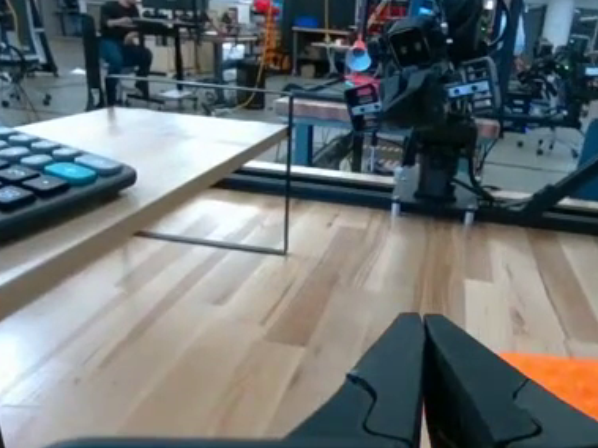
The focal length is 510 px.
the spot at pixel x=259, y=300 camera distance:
50.1 cm.
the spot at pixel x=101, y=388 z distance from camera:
37.9 cm.
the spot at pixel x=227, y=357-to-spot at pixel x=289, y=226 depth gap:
27.4 cm.
